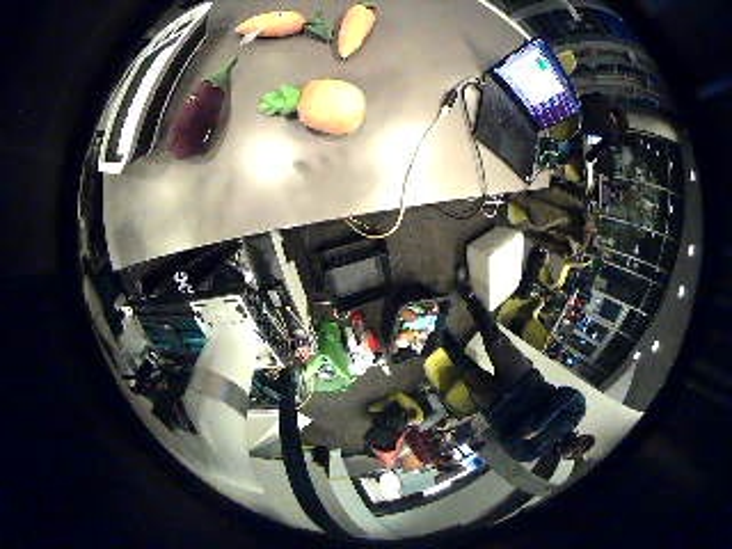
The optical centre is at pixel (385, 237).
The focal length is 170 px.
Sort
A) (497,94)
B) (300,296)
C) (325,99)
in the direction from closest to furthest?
(325,99), (497,94), (300,296)

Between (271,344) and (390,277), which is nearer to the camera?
(271,344)

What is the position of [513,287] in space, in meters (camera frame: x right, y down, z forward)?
(1.150, 0.543, 1.327)

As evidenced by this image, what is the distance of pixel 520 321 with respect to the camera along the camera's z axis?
191.1 centimetres

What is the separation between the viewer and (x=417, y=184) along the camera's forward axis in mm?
367

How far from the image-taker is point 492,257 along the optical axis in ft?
3.581

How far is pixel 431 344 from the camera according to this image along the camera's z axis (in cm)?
112.2

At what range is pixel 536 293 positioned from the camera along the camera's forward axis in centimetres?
181.1

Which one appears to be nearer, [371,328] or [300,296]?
[300,296]

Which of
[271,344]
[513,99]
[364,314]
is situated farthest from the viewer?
[364,314]

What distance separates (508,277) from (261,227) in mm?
1647

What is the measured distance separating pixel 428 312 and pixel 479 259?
541mm

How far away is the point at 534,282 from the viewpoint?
6.211ft

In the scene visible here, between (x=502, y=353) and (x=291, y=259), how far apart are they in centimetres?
126.4

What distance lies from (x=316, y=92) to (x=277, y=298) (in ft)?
2.283

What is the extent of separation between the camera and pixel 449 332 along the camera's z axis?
3.851 feet

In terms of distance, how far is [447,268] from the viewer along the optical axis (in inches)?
53.26

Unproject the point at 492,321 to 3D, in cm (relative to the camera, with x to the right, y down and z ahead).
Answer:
(68.8, 61.7, 94.6)

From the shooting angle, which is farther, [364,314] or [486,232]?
[486,232]

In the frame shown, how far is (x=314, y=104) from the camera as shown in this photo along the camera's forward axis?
198 mm

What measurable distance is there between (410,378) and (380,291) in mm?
1591

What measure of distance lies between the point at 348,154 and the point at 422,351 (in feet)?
4.665

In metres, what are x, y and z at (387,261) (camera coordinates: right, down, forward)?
(-0.009, 0.190, 0.972)
